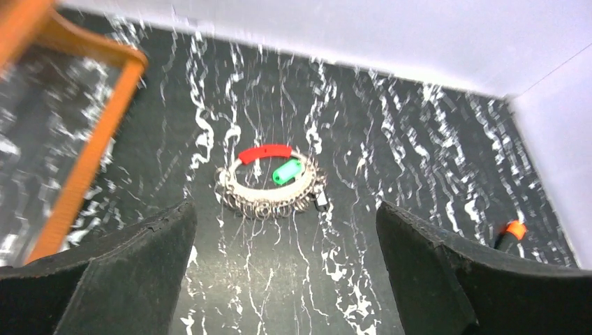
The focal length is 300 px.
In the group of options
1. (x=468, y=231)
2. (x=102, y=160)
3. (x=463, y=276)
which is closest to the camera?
(x=463, y=276)

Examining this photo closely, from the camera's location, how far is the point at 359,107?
0.55 metres

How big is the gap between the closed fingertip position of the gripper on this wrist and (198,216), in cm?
25.5

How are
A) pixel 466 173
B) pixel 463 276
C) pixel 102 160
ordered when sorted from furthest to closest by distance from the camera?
pixel 466 173 > pixel 102 160 > pixel 463 276

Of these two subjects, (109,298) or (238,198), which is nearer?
(109,298)

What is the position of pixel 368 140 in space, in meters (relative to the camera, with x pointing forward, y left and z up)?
(0.524, -0.135, 0.052)

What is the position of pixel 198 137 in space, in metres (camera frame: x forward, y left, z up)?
(0.419, 0.128, 0.046)

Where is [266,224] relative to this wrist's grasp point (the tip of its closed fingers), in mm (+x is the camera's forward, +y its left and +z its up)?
(251, 30, -54)

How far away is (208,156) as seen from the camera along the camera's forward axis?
412 mm

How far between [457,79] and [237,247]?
0.62 m

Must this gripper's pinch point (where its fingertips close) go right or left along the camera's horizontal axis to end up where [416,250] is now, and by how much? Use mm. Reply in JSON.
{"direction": "right", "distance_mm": 45}

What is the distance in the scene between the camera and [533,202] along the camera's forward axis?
60.8cm

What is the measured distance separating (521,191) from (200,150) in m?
0.63

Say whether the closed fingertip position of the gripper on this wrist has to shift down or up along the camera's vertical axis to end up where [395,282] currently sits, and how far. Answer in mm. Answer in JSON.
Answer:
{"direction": "down", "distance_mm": 29}

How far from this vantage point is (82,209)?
0.33 meters

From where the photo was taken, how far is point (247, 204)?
40.2 cm

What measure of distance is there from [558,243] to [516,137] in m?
0.24

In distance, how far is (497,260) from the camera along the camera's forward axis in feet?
0.25

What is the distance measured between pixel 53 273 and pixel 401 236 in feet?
0.35

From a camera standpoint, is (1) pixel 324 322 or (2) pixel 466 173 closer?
(1) pixel 324 322

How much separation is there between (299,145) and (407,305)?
372 mm

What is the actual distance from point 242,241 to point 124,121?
22.0 cm

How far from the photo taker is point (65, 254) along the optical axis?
0.08m

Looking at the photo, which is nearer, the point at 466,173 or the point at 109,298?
the point at 109,298

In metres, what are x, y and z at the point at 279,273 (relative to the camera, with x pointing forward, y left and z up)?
(0.379, 0.014, -0.129)

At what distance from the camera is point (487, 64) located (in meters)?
0.65

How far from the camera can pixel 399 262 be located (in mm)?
119
